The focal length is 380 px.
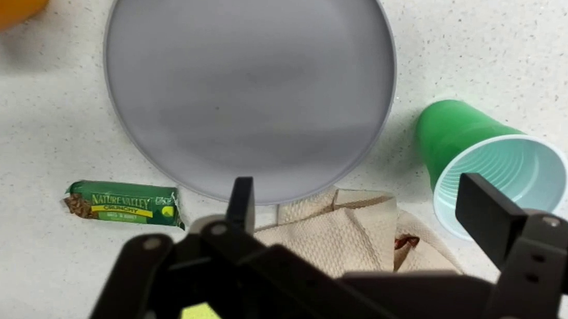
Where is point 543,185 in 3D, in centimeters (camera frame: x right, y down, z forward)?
(19.8, 2.0, 29.1)

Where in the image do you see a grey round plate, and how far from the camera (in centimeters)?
(251, 69), 35.4 centimeters

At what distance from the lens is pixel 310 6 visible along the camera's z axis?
0.325 meters

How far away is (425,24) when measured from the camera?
32.9 centimetres

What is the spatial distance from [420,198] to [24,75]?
420 millimetres

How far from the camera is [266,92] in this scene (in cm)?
36.3

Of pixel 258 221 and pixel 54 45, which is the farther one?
pixel 258 221

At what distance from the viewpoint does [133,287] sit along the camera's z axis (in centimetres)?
9.2

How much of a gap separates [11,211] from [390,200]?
43.4 cm

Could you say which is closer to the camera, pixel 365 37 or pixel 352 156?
pixel 365 37

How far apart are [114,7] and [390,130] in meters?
0.276

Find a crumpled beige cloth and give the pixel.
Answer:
(332,235)

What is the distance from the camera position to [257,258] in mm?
95

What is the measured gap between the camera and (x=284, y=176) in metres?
0.401

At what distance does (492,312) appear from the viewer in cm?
7.4

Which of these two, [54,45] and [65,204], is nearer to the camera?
[54,45]

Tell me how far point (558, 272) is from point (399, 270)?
0.369m

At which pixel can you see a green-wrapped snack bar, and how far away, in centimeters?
(126, 204), 41.0 centimeters

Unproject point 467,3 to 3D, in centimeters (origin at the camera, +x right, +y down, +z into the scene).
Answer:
(15.5, -13.2, 31.9)

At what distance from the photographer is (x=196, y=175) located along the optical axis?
1.328 ft
